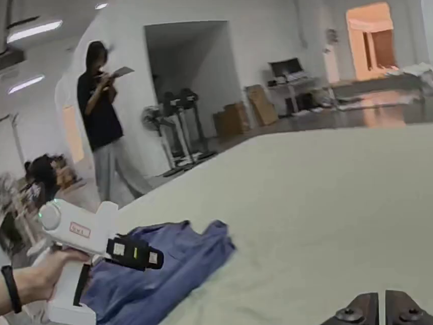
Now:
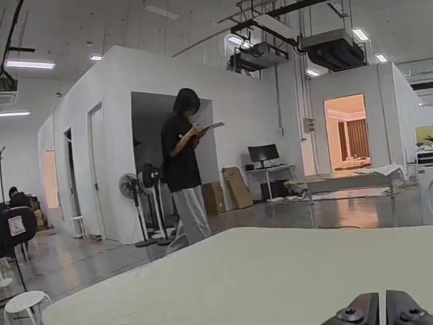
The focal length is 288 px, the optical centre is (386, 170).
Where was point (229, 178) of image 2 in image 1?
[252, 96]
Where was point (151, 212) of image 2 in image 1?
[175, 140]
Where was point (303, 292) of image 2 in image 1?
[328, 189]
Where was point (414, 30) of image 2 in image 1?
out of view
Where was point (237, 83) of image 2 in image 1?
[254, 1]
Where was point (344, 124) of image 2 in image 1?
[368, 35]
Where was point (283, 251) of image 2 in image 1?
[308, 151]
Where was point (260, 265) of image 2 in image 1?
[282, 166]
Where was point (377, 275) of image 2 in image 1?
[411, 168]
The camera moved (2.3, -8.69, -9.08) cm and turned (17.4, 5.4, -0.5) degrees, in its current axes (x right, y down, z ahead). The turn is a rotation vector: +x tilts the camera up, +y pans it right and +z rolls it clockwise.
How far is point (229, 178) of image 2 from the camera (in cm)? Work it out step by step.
Same point in image 1: (252, 96)
Lens distortion: too large to triangulate
Estimated depth ≈ 542.9 cm
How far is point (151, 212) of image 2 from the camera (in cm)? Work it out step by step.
Same point in image 1: (175, 140)
Lens distortion: too large to triangulate
Estimated depth ≈ 424.1 cm
